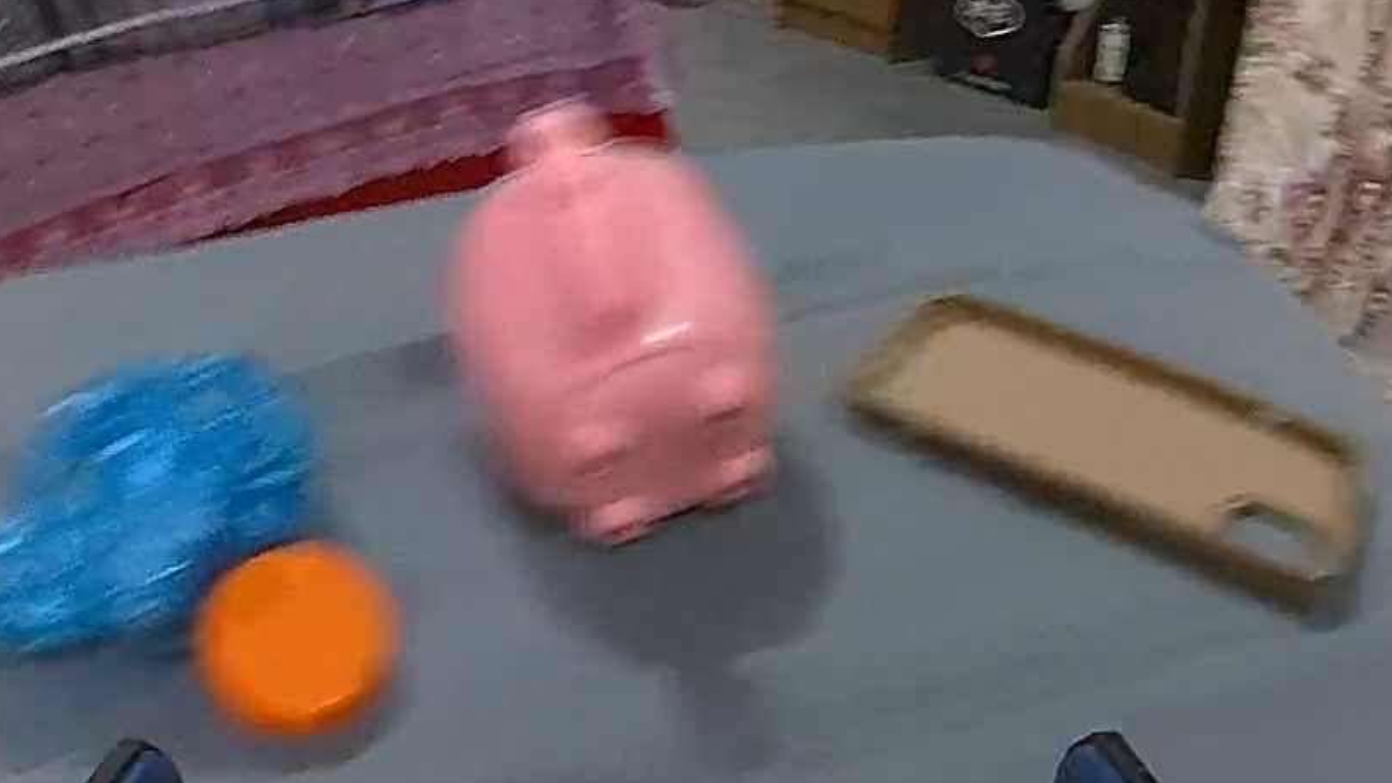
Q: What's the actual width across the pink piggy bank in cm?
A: 7.4
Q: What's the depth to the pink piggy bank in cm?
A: 21.7
